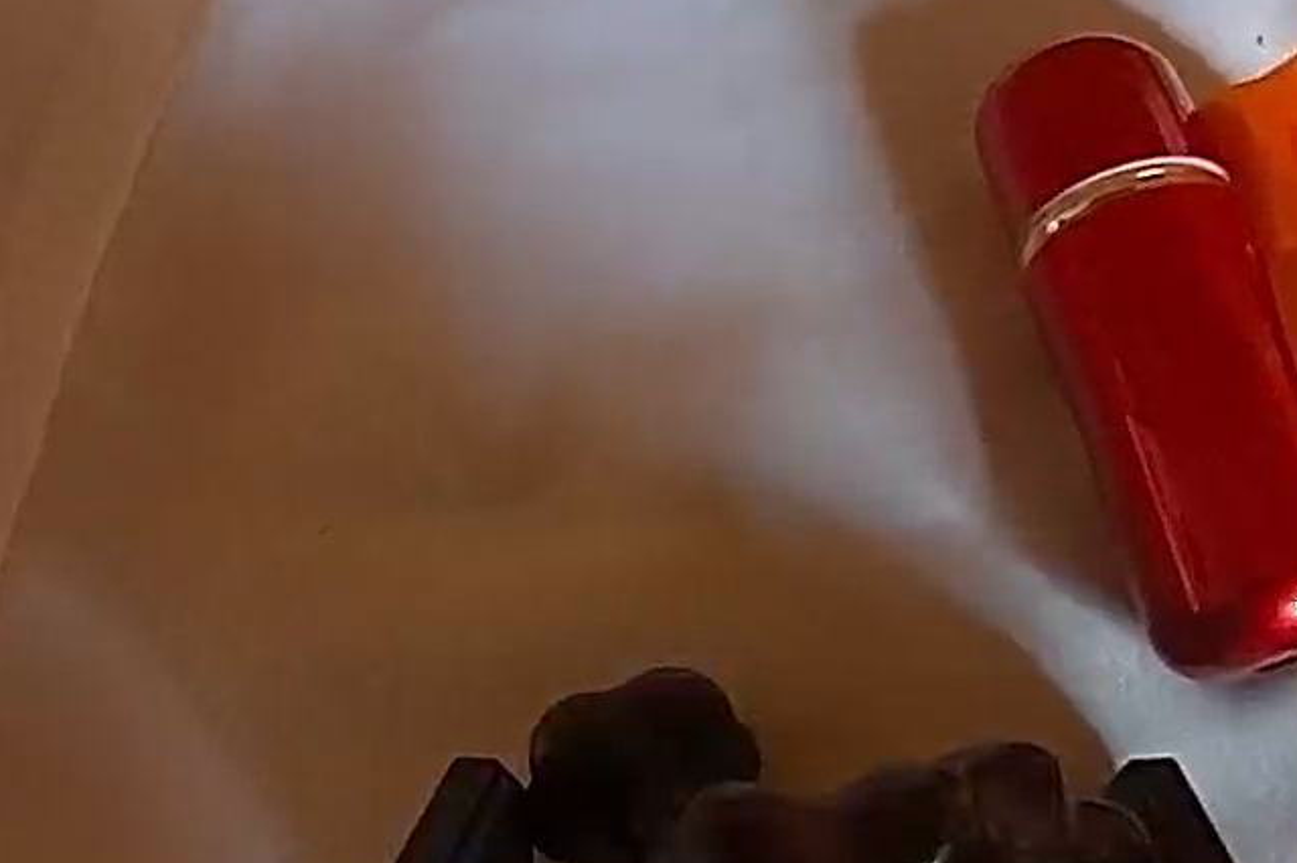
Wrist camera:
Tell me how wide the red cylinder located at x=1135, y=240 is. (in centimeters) 2.3 centimeters
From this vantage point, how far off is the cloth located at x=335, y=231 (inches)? 6.1 inches
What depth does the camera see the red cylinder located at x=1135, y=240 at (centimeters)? 12.5 centimeters
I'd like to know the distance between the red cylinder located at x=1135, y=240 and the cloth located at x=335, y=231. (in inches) 4.0 inches
